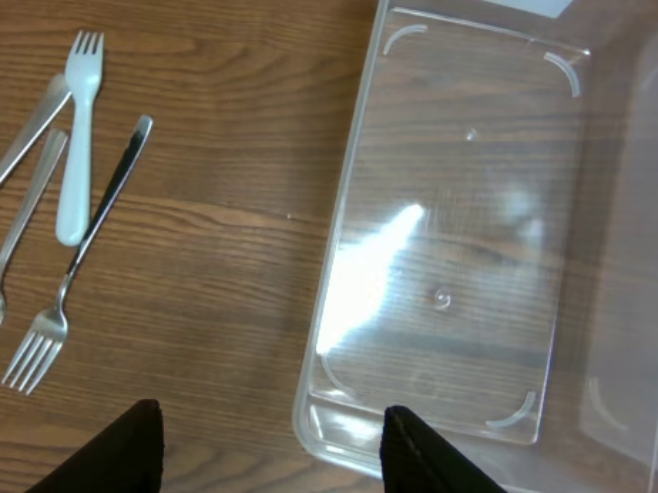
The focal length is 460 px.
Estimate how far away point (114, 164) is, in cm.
32.5
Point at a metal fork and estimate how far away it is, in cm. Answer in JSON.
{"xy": [47, 335], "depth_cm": 30.8}
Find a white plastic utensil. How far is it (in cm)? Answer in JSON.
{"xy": [84, 57], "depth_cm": 32.7}
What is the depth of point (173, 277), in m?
0.315
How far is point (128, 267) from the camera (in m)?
0.315
